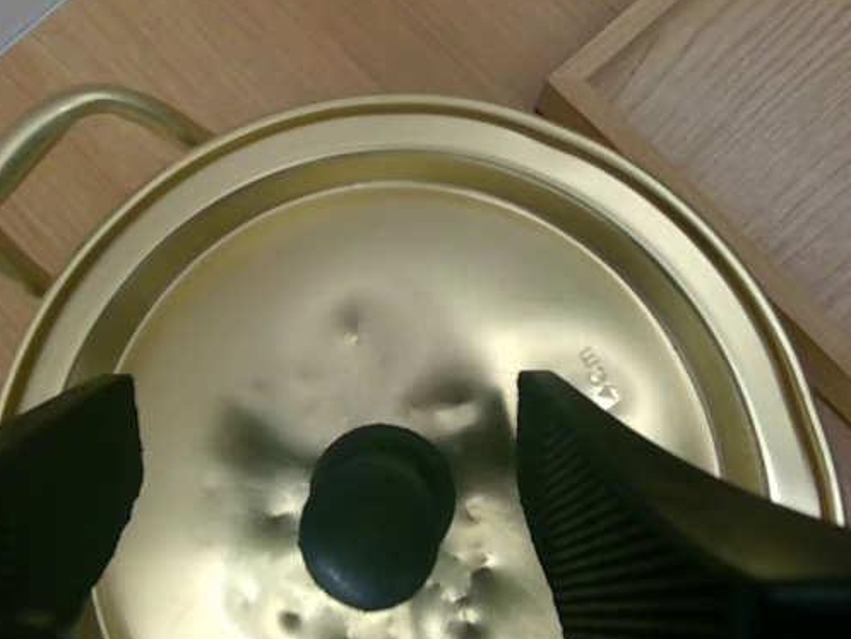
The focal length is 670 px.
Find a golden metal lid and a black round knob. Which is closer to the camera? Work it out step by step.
Golden metal lid: pixel (403, 278), depth ~ 14.2 cm
Black round knob: pixel (377, 516), depth ~ 10.6 cm
Compare the depths: 10.6 < 14.2
Closer to the camera: black round knob
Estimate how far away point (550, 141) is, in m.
0.141
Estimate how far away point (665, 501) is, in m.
0.068
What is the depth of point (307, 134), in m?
0.145
